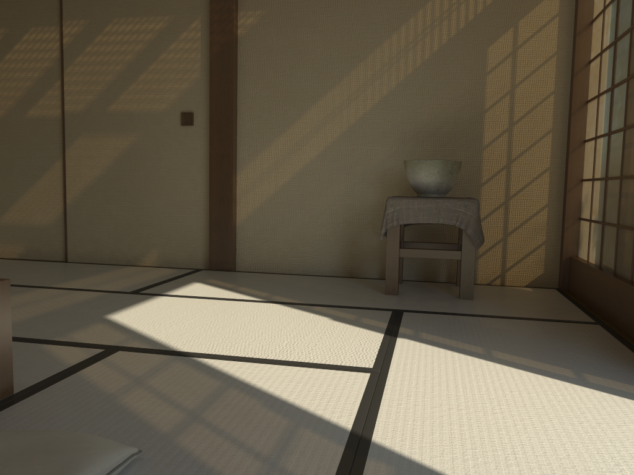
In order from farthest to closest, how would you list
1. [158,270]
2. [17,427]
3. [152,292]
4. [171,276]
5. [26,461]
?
[158,270], [171,276], [152,292], [17,427], [26,461]

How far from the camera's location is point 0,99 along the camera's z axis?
4544 millimetres

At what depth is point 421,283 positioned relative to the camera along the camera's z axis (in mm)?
3747

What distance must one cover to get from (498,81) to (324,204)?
1458 mm

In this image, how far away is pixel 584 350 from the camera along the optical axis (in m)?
2.23

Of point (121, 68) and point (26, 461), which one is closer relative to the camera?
point (26, 461)

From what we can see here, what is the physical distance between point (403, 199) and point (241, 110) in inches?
61.1

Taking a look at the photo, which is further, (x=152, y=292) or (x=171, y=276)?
(x=171, y=276)

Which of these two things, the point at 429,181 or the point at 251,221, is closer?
the point at 429,181

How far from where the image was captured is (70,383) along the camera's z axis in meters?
1.75

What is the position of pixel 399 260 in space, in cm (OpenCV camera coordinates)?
(49, 14, 329)

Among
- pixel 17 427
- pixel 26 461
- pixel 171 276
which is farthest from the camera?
pixel 171 276

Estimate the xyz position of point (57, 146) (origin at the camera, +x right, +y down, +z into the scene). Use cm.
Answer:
(-211, -74, 447)

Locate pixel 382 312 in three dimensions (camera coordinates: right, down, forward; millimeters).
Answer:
(339, 388, 2852)

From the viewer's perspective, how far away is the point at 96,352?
207 centimetres

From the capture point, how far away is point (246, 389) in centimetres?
173

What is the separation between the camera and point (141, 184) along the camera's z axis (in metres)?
4.32

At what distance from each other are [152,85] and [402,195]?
6.85 ft

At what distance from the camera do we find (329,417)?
5.01 ft

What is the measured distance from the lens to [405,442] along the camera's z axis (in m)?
1.38

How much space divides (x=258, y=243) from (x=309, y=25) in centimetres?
163

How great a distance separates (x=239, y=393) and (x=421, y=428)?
1.85 feet

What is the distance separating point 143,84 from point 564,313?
337 centimetres
